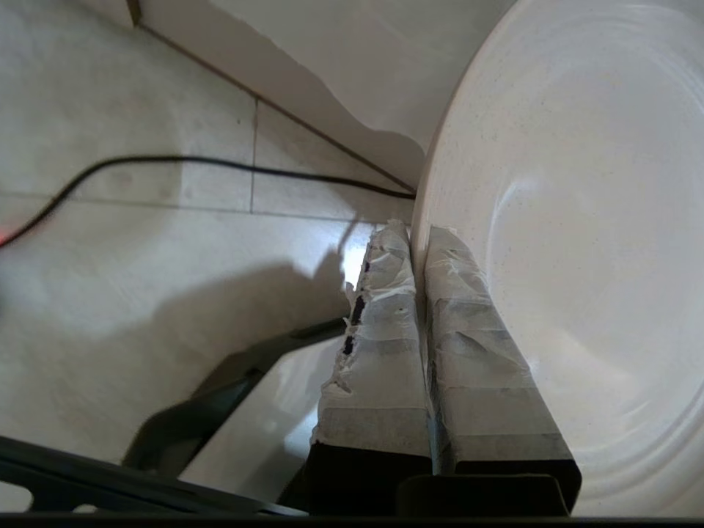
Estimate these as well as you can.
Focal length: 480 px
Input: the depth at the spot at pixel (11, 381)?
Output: 58.7 centimeters.
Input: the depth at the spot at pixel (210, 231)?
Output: 64.8 centimeters.
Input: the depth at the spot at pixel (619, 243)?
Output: 17.4 centimeters.
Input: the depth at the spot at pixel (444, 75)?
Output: 33.2 centimeters.
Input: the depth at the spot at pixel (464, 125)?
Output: 13.8 centimeters.
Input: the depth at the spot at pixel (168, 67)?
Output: 62.0 centimeters.
